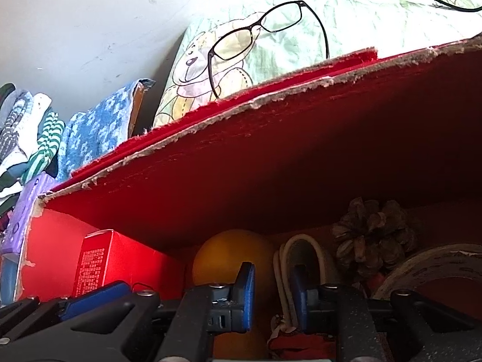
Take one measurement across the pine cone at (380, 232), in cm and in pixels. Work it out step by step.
Actual size ≈ 4.5 cm
Opposite edges: (336, 248), (410, 222)
Size in the image = sqrt((410 - 336)^2 + (248 - 222)^2) = 78 px
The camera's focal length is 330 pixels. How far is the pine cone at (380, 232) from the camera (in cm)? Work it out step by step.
Depth = focal length * actual size / size in the image = 330 * 4.5 / 78 = 19.0 cm
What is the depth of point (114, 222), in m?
0.235
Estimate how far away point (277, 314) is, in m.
0.202
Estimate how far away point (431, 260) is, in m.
0.140
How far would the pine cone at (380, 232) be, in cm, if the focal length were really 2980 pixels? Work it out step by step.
Depth = focal length * actual size / size in the image = 2980 * 4.5 / 78 = 171.9 cm
